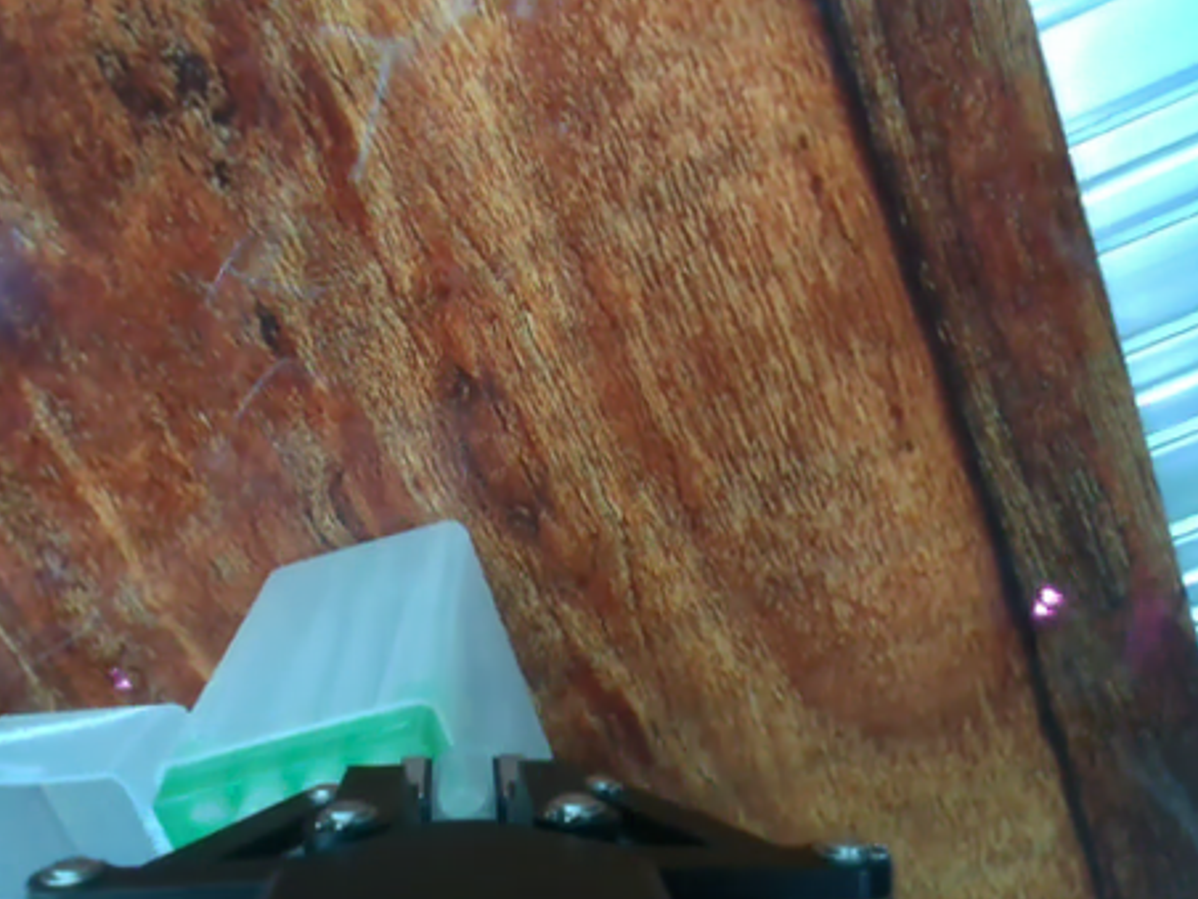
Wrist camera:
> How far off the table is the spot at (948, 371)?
approximately 0.0 in
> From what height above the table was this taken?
approximately 16.1 in
